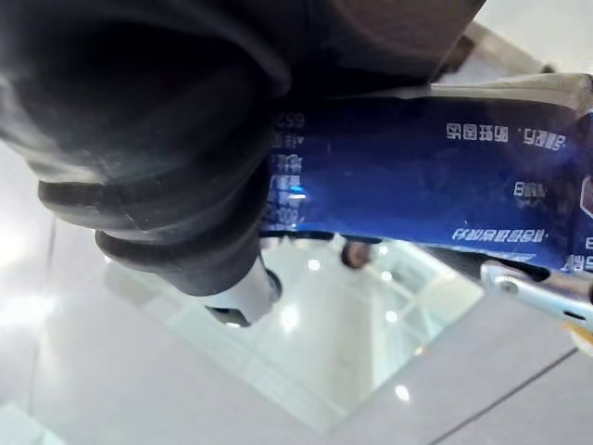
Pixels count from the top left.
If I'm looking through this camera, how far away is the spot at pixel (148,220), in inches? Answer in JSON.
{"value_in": 2.4}
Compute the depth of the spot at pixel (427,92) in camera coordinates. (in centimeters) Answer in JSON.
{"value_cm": 7.2}
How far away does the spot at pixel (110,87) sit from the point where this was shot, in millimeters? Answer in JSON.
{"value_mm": 35}
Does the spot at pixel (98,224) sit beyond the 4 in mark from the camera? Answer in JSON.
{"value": false}
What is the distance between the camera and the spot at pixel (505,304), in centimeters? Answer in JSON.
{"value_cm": 60.1}
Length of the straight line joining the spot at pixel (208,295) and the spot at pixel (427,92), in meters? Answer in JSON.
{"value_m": 0.090}
